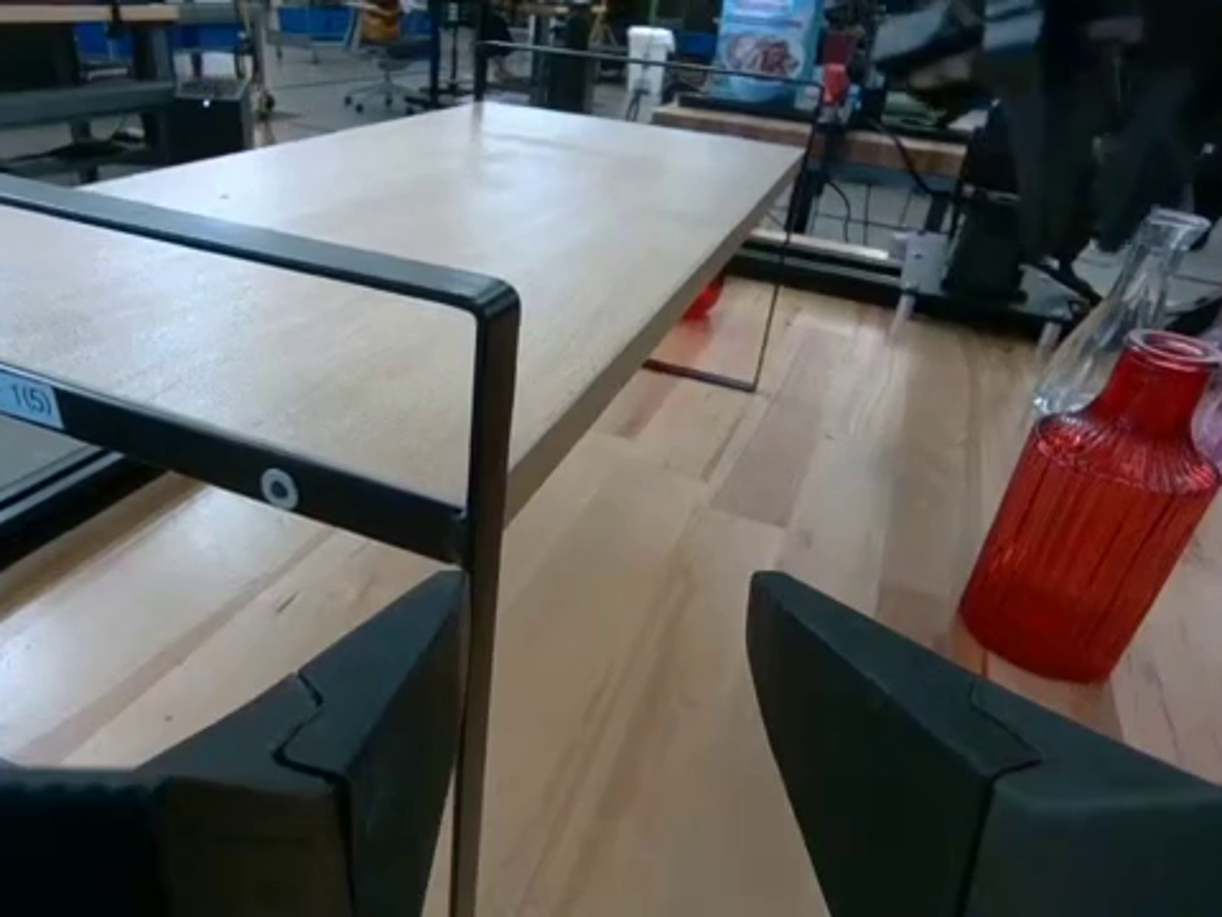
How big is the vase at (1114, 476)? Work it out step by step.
Physical span ≈ 13.2 cm
Endpoints: (1011, 661), (1192, 339)
Span in pixels = √((1192 - 1011)² + (661 - 339)²) = 369 px
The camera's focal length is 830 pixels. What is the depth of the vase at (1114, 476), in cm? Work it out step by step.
Depth = focal length × physical span / span in pixels = 830 × 13.2 / 369 = 29.7 cm
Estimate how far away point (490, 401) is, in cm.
11.2
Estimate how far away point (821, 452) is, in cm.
45.0
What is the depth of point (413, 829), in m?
0.08
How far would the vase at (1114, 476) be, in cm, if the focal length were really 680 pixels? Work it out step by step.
Depth = focal length × physical span / span in pixels = 680 × 13.2 / 369 = 24.3 cm
